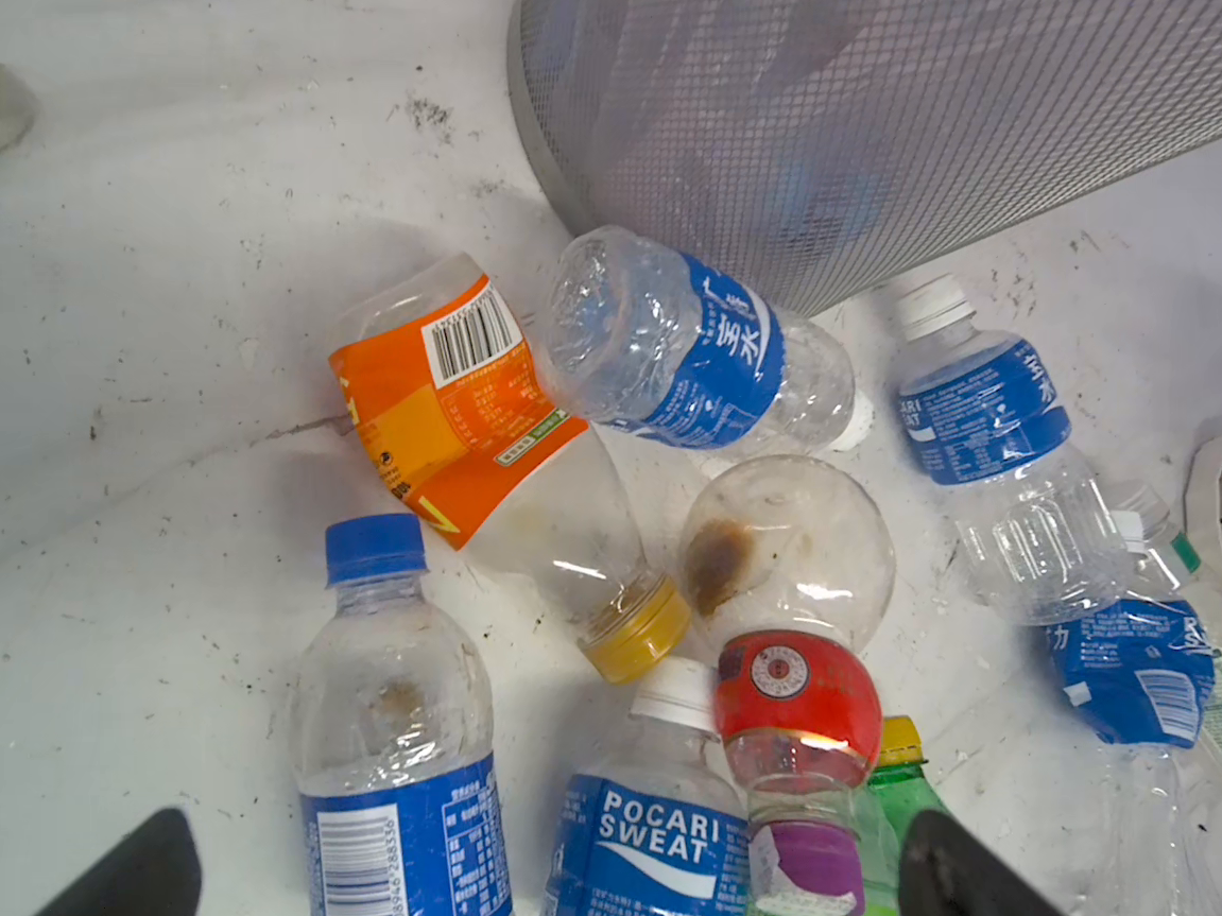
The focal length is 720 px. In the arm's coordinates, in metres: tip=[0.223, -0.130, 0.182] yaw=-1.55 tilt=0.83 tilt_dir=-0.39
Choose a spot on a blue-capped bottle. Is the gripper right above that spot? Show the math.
Blue-capped bottle: pixel (396, 813)
Spot straight below the gripper: (382, 762)
Gap right in the image ≈ 0.006 m
Gap up in the image ≈ -0.012 m
Image right, in the arm's axes = (cos(yaw), sin(yaw)) = (cos(-1.55), sin(-1.55)) = (0.021, -1.000)
Image up, in the arm's axes = (-sin(yaw), cos(yaw)) = (1.000, 0.021)
Move = gap right × image right + gap up × image up = 0.006 × (0.021, -1.000) + (-0.012) × (1.000, 0.021) = (-0.012, -0.006) m
Goal = tip + move = (0.223, -0.130) + (-0.012, -0.006) = (0.211, -0.136) m
Length of the move = √((-0.012)² + (-0.006)²) = 0.013 m
Lined up (within 0.02 m)? 0.013 < 0.02, so yes
